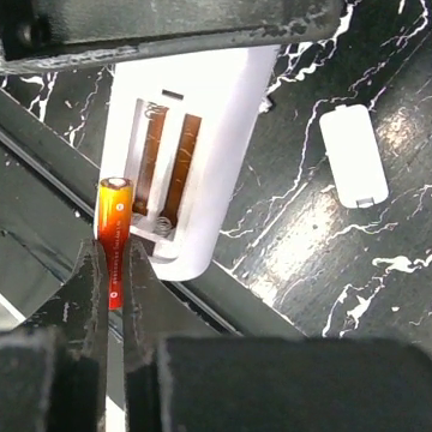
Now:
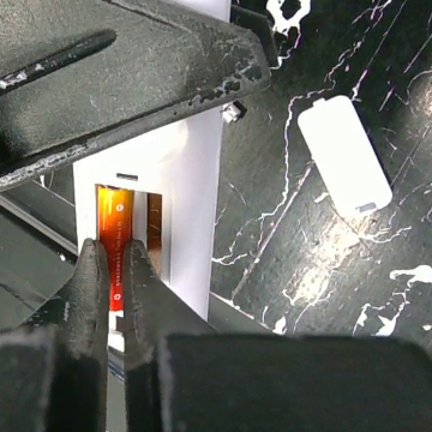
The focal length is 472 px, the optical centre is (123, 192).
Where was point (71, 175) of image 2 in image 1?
[101, 139]
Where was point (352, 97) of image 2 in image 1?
[369, 107]
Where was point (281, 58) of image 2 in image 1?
[315, 64]
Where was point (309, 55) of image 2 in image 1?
[339, 66]
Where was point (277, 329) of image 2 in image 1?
[268, 299]
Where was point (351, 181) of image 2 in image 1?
[355, 178]
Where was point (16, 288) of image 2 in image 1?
[24, 237]
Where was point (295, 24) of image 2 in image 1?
[333, 38]
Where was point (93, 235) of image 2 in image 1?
moved
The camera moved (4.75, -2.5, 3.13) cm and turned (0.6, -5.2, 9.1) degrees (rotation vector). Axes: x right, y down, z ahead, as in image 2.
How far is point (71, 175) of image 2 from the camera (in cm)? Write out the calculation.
In image 1: (101, 139)
Lens distortion: small
With the camera's turn undone = (101, 139) rotated by (-0.6, 5.2, -9.1) degrees = (136, 145)
Disparity in x = 136 − 71 = 65 px
Pixels from centre = 136 − 123 = 13 px
Depth = (focal length × move right − pixels from centre × move ahead) / disparity = (472 × 4.75 − 13 × 3.13) / 65 = (2242 − 40.69) / 65 = 2201.31 / 65 = 33.9 cm
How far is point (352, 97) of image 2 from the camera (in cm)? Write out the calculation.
In image 1: (369, 107)
Lens distortion: small
With the camera's turn undone = (369, 107) rotated by (-0.6, 5.2, -9.1) degrees = (408, 65)
Disparity in x = 408 − 352 = 56 px
Pixels from centre = 408 − 123 = 285 px
Depth = (focal length × move right − pixels from centre × move ahead) / disparity = (472 × 4.75 − 285 × 3.13) / 56 = (2242 − 892.05) / 56 = 1349.95 / 56 = 24.1 cm
